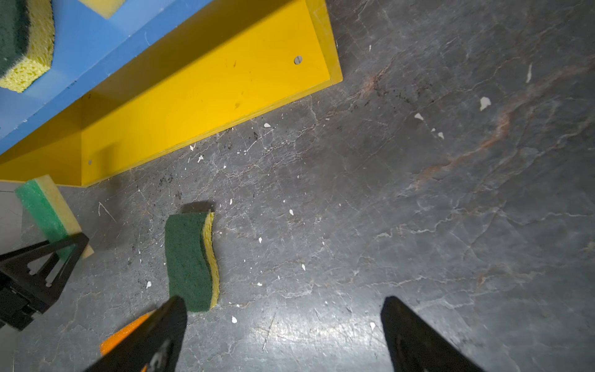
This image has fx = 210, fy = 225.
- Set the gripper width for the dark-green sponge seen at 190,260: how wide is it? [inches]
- 2.7 in
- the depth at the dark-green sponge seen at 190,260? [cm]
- 25.7 cm
